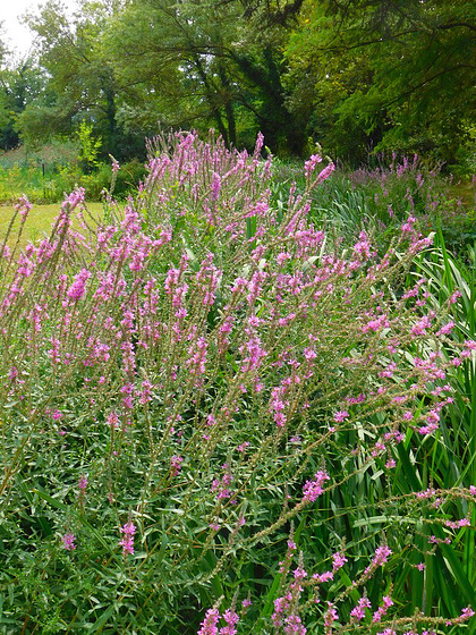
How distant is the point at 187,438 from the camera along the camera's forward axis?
7.49 ft

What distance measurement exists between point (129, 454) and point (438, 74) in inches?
409

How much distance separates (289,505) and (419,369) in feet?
2.45

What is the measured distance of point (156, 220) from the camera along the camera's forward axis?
158 inches

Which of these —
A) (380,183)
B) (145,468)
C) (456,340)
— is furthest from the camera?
(380,183)

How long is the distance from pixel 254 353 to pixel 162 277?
1.25 meters

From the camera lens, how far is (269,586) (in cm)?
189

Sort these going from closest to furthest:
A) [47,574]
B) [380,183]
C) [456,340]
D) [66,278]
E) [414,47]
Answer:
[47,574]
[66,278]
[456,340]
[380,183]
[414,47]

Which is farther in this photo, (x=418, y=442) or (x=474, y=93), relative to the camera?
(x=474, y=93)

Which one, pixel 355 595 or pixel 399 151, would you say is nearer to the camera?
pixel 355 595

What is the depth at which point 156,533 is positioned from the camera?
1.85 meters

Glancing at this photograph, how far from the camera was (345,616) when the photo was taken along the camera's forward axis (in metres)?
1.99

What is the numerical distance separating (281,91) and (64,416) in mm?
24864

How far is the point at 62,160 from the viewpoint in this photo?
27.0m

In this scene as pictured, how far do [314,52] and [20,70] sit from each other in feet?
183

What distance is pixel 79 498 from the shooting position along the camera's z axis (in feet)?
4.80

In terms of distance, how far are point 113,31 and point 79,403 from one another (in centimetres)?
2618

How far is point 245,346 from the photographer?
1.97m

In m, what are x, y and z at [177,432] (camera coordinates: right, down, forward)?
(-0.24, 0.46, 2.09)

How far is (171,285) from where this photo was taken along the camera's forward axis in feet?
6.10

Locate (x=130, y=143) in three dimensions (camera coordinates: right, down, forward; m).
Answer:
(-5.52, -8.97, 26.50)

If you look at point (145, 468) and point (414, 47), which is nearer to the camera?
point (145, 468)

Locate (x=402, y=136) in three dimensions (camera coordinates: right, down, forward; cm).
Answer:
(361, -396, 1138)
